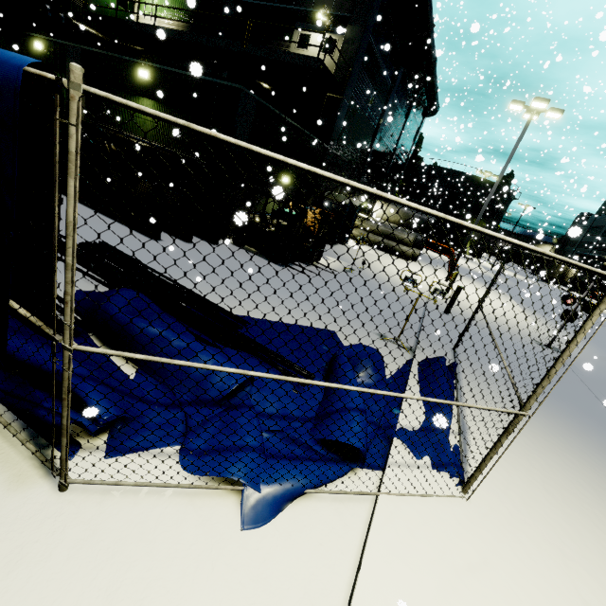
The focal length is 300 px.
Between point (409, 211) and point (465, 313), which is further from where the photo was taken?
point (409, 211)

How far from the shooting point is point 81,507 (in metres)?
2.60

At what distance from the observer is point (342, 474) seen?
11.7ft

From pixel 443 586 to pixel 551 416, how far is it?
18.6 feet

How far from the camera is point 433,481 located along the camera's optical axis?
3.89 meters

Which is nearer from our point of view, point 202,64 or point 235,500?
point 235,500

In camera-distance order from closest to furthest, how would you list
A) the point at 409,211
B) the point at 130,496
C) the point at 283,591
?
the point at 283,591, the point at 130,496, the point at 409,211

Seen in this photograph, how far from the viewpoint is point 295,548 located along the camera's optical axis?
282cm

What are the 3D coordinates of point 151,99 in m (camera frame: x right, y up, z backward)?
(-5.77, 7.71, -11.51)

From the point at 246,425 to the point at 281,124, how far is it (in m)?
12.7

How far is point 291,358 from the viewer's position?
5648mm

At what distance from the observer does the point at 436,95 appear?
2805cm

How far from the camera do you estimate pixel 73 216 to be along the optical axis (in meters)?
1.75

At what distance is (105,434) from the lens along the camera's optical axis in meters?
3.26

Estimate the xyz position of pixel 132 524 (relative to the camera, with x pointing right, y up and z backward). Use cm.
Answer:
(-146, -189, -260)

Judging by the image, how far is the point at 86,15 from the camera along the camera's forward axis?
17891 millimetres

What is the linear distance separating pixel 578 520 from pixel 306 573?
155 inches

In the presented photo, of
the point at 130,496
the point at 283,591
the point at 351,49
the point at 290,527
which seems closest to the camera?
the point at 283,591

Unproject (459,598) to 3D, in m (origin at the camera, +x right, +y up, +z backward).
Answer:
(1.42, -2.67, -2.74)

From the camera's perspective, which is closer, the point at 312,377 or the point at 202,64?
the point at 312,377

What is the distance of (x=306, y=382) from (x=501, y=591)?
9.27 ft

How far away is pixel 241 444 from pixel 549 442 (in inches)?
228

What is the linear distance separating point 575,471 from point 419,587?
421cm
